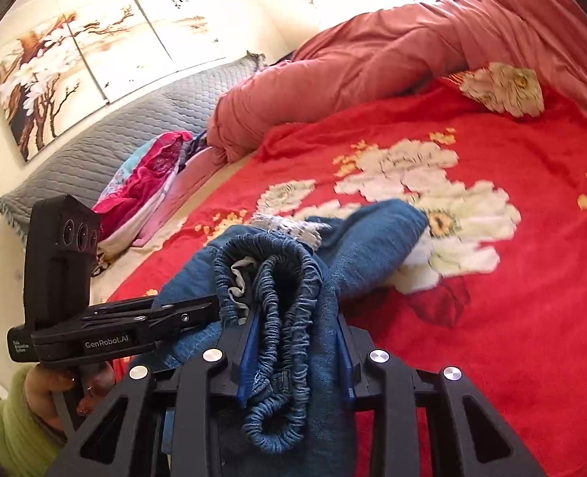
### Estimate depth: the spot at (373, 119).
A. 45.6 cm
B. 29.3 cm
A

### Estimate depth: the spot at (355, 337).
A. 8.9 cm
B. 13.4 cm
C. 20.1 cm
A

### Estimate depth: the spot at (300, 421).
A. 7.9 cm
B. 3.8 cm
A

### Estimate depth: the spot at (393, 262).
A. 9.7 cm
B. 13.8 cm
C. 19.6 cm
B

